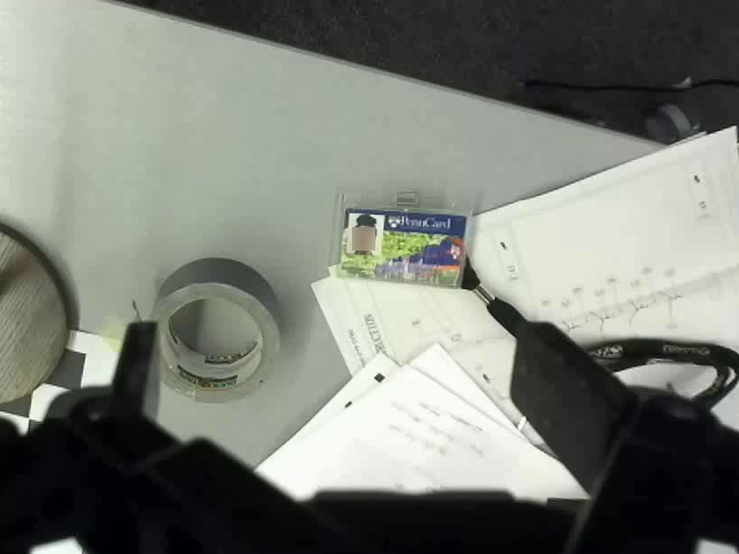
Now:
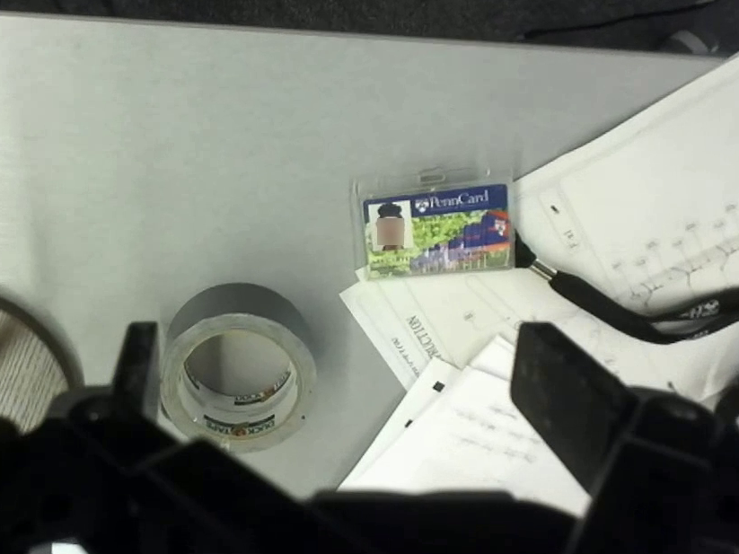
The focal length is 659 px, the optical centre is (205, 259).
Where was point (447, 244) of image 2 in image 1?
[409, 258]
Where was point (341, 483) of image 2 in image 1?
[282, 445]
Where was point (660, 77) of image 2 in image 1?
[610, 152]
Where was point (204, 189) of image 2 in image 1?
[213, 174]
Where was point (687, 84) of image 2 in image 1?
[630, 161]
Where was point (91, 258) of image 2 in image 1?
[105, 214]
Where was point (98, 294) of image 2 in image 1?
[105, 247]
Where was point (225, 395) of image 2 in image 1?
[198, 353]
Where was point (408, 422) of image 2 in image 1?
[347, 403]
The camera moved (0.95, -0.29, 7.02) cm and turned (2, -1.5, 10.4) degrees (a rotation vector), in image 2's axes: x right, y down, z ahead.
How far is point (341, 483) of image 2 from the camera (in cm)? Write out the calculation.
Match in image 1: (282, 445)
Lens distortion: small
Without the rotation = (282, 445) rotated by (-2, 1.5, -10.4) degrees = (335, 452)
Shift in y = 452 - 483 = -31 px
Pixels from centre = 452 - 259 = 193 px
Depth = (focal length × move down - pixels from centre × move ahead) / shift = (659 × (-0.29) - 193 × 7.02) / (-31) = (-191.11 - 1354.86) / (-31) = -1545.97 / (-31) = 49.9 cm
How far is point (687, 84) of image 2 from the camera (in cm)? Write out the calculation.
Match in image 1: (630, 161)
Lens distortion: small
Without the rotation = (630, 161) rotated by (-2, 1.5, -10.4) degrees = (629, 106)
Shift in x = 629 - 687 = -58 px
Pixels from centre = 629 - 205 = 424 px
Depth = (focal length × move right - pixels from centre × move ahead) / shift = (659 × 0.95 - 424 × 7.02) / (-58) = (626.05 - 2976.48) / (-58) = -2350.43 / (-58) = 40.5 cm
